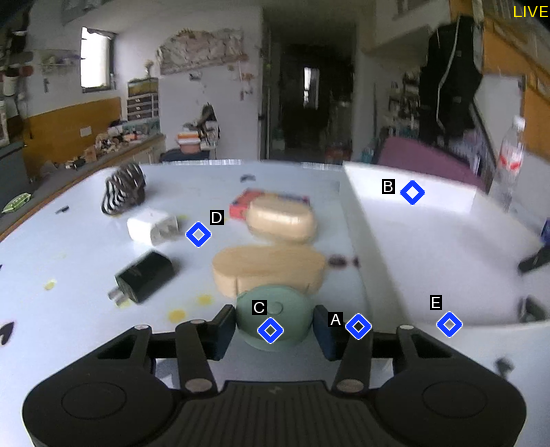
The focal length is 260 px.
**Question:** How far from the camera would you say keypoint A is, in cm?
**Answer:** 10 cm.

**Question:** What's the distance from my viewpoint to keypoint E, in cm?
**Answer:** 17 cm.

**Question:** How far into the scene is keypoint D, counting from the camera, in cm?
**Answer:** 27 cm.

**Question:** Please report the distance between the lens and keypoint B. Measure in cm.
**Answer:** 36 cm.

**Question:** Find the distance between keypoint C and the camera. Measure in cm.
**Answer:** 13 cm.

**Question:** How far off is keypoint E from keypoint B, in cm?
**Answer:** 26 cm.

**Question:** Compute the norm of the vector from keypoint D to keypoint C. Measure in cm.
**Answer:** 17 cm.

